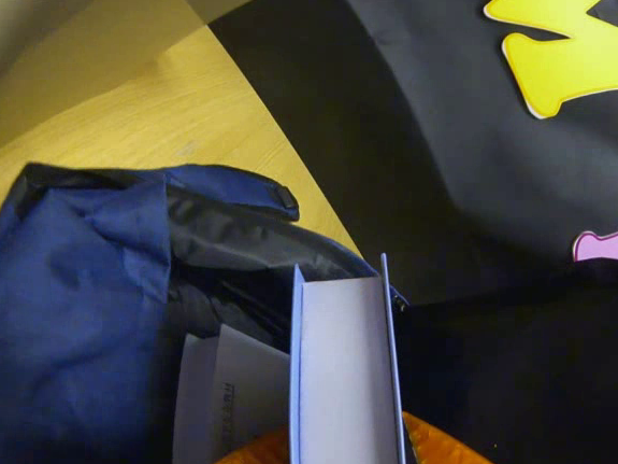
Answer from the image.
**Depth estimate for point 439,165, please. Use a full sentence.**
Relative to the camera, point 439,165 sits at a depth of 41.9 centimetres.

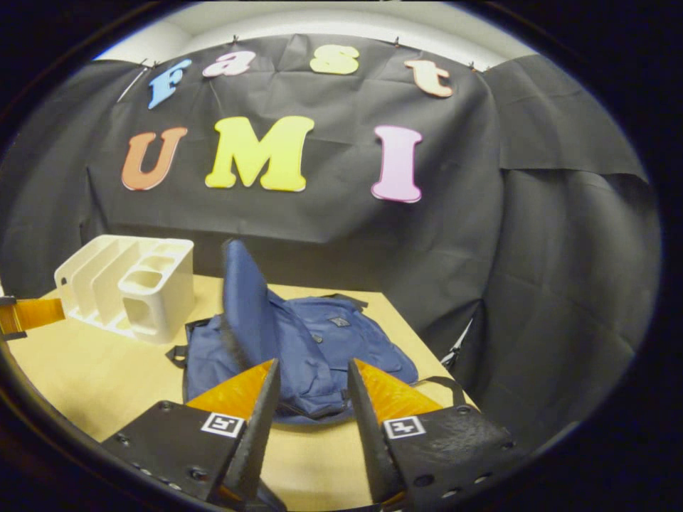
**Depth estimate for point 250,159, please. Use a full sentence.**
Relative to the camera, point 250,159 sits at a depth of 66.8 centimetres.

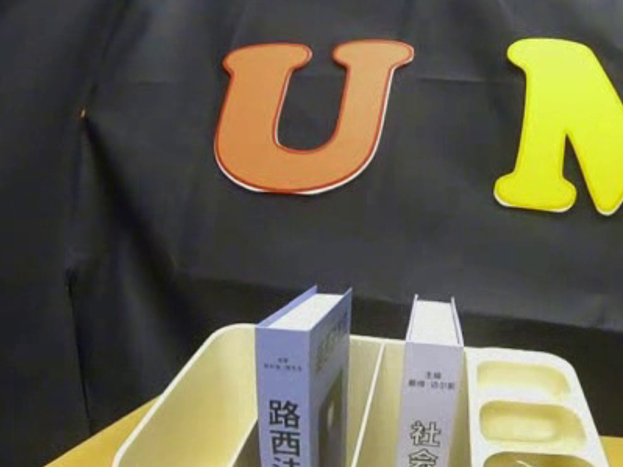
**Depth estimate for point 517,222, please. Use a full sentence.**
Relative to the camera, point 517,222 sits at a depth of 60.5 centimetres.

